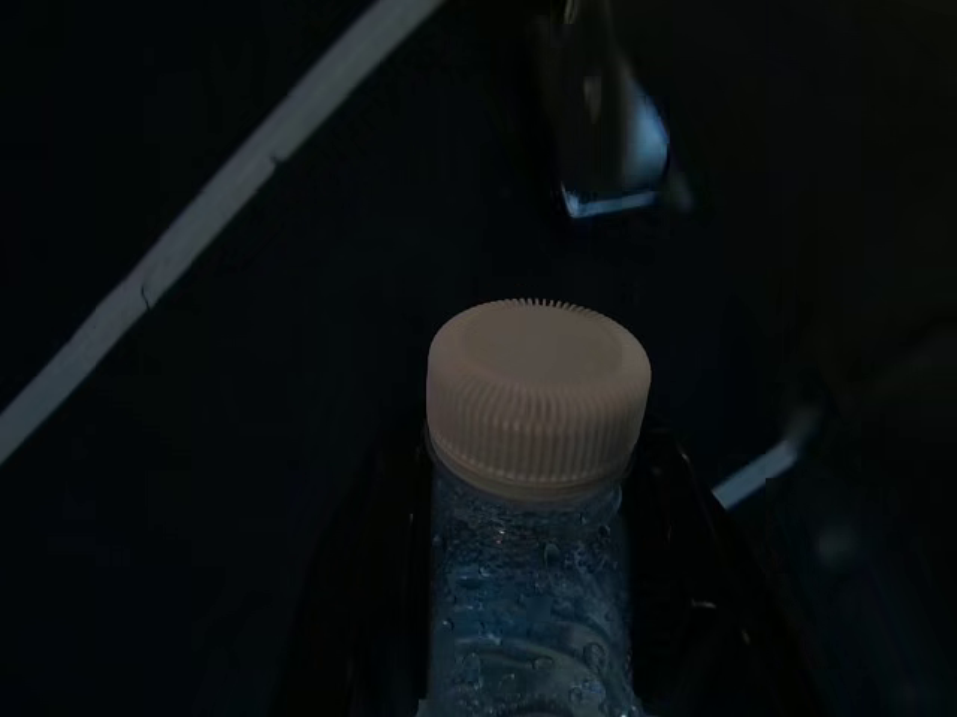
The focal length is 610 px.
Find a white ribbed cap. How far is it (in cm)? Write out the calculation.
Pixel: (536, 387)
Edges: (427, 389), (643, 411)
Size in the image = √((643 - 427)² + (411 - 389)²) = 217 px
Real size ≈ 2.6 cm
Distance from the camera = focal length · real size / size in the image = 610 · 2.6 / 217 = 7.3 cm
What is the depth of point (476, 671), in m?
0.073
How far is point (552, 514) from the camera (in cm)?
7.3
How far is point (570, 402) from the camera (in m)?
0.068
